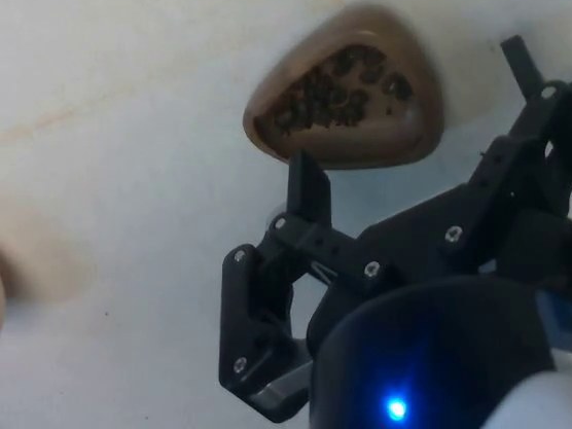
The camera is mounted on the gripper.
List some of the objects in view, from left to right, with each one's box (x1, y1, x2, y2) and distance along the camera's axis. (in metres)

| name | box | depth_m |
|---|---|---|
| brown ceramic bowl | [244, 5, 443, 169] | 0.293 |
| coffee bean | [275, 109, 295, 134] | 0.307 |
| coffee bean | [293, 100, 313, 130] | 0.304 |
| coffee bean | [299, 67, 321, 92] | 0.294 |
| coffee bean | [314, 109, 332, 129] | 0.306 |
| coffee bean | [315, 74, 333, 98] | 0.295 |
| coffee bean | [329, 86, 348, 107] | 0.296 |
| coffee bean | [332, 48, 355, 77] | 0.283 |
| coffee bean | [333, 109, 348, 127] | 0.303 |
| coffee bean | [346, 45, 367, 63] | 0.279 |
| coffee bean | [346, 105, 365, 127] | 0.301 |
| coffee bean | [349, 90, 369, 108] | 0.292 |
| coffee bean | [359, 65, 385, 84] | 0.285 |
| coffee bean | [363, 47, 386, 68] | 0.280 |
| coffee bean | [382, 73, 413, 102] | 0.285 |

